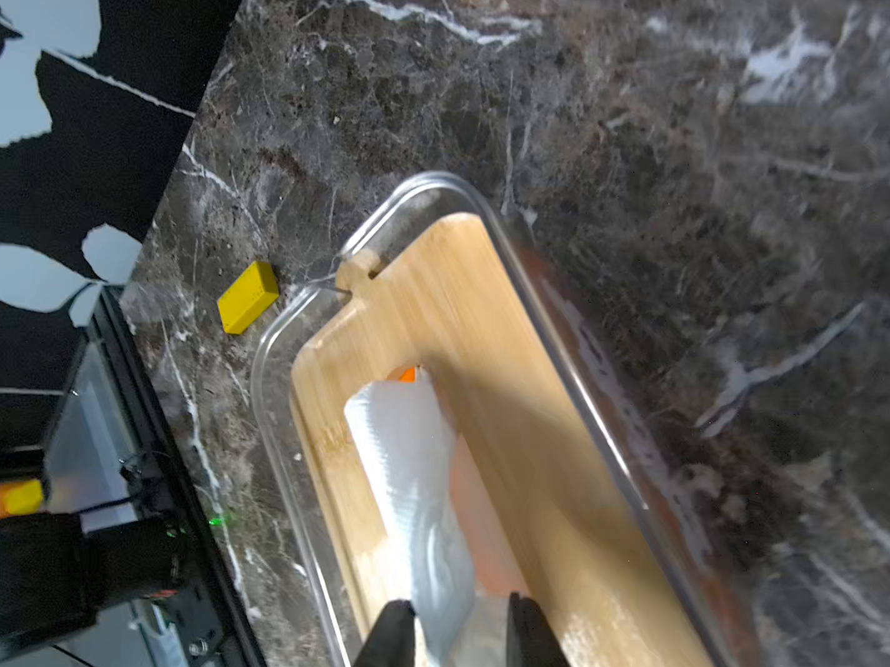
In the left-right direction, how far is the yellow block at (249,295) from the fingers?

163 mm left.

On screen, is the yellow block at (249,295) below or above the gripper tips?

Above.

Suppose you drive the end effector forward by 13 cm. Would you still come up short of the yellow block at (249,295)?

Yes.

